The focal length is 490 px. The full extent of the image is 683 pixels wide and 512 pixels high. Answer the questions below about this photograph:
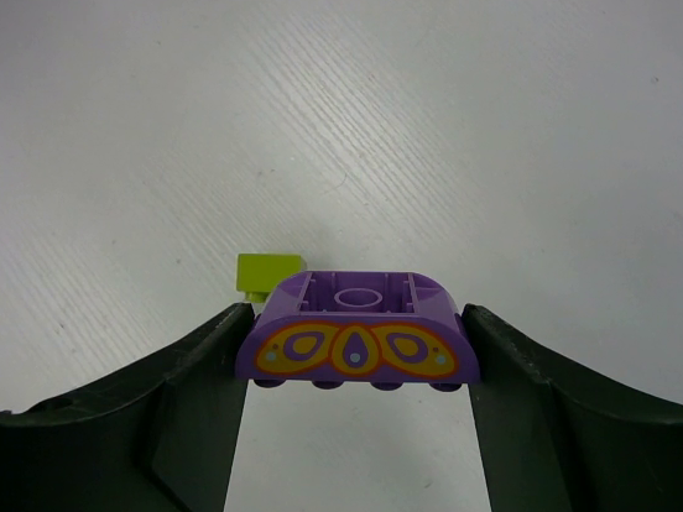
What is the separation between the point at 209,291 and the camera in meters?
0.275

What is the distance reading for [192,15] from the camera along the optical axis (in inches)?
11.77

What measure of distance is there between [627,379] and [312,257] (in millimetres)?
186

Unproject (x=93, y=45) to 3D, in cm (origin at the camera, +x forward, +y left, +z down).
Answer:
(29.8, 15.2, -12.9)

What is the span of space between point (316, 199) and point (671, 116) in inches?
8.57

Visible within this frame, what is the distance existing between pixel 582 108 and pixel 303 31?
17.4cm

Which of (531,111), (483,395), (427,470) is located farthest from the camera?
(531,111)

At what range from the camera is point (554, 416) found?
76 millimetres

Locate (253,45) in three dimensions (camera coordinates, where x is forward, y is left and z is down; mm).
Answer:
(295, 54, -129)

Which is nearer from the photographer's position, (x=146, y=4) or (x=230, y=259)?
(x=230, y=259)

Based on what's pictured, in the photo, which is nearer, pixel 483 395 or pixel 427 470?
pixel 483 395

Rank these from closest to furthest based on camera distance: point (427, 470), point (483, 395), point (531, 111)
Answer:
point (483, 395)
point (427, 470)
point (531, 111)

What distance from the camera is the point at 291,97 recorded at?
11.40 inches

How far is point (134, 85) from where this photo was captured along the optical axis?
29.3cm

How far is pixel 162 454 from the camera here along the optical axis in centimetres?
8.3

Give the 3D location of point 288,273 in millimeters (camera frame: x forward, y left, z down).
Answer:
(243, 26, 9)

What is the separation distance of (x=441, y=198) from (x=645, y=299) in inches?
5.01

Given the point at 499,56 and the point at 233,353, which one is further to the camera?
the point at 499,56

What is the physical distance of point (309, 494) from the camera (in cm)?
25.8

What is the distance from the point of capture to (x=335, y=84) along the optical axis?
0.290 metres

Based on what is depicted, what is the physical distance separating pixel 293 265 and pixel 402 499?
136 millimetres

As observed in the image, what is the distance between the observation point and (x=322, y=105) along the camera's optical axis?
0.946 feet

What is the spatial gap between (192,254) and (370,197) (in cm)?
10.6
